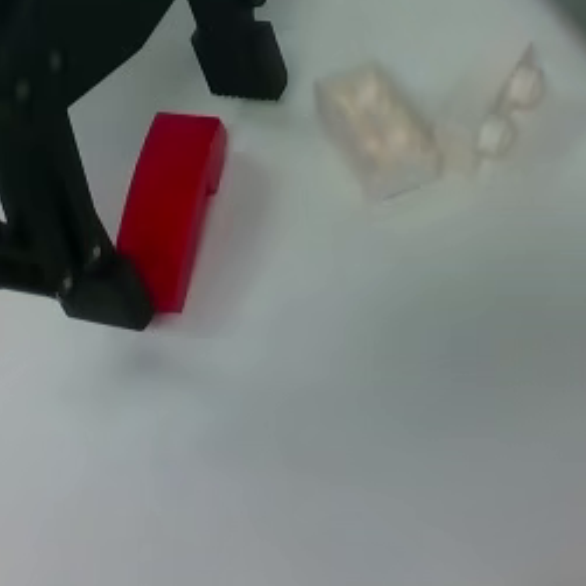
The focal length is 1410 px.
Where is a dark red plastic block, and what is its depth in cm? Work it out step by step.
Location: (183, 157)
Opposite edges: (129, 198), (203, 219)
Size in the image = √((203 - 129)² + (219 - 198)²) = 77 px
Real size ≈ 1.7 cm
Depth = focal length · real size / size in the image = 1410 · 1.7 / 77 = 31.1 cm
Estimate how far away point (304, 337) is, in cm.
29.4
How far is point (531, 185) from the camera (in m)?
0.31
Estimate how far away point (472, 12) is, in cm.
34.1
